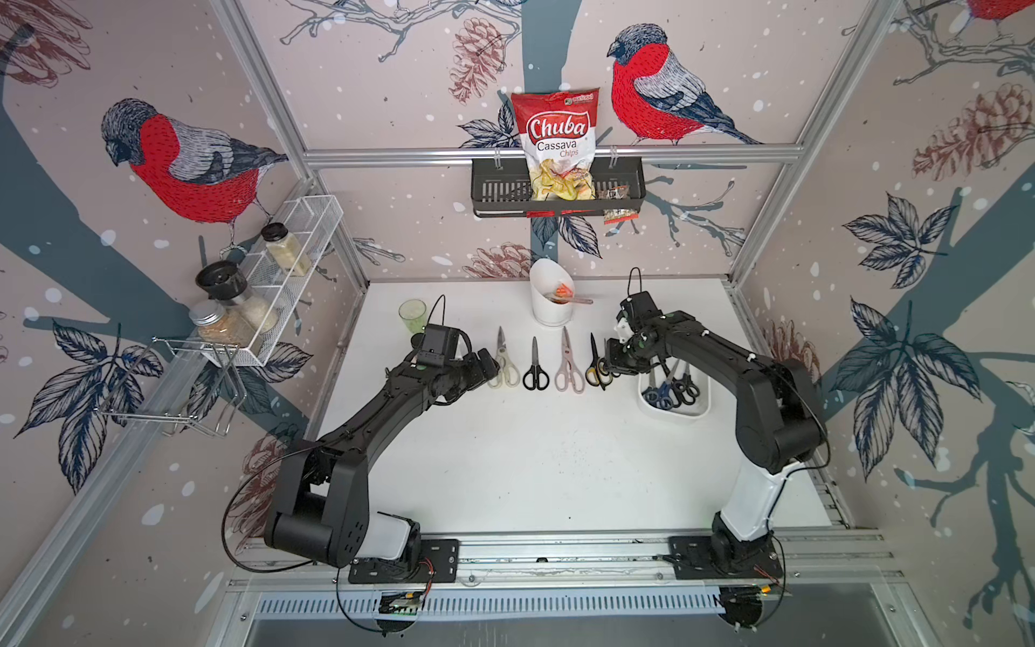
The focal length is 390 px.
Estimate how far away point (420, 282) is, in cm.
126.5
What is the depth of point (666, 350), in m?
0.699
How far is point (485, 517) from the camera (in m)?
0.811
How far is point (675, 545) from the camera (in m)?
0.762
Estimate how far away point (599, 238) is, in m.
1.195
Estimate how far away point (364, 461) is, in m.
0.443
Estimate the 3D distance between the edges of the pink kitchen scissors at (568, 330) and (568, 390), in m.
0.175
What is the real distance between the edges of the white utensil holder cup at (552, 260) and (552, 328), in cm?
19.2
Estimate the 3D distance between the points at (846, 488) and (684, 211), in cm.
77.3
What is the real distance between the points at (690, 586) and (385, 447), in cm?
61.9
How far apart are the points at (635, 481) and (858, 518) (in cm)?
47.2
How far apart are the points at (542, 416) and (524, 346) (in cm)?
20.4
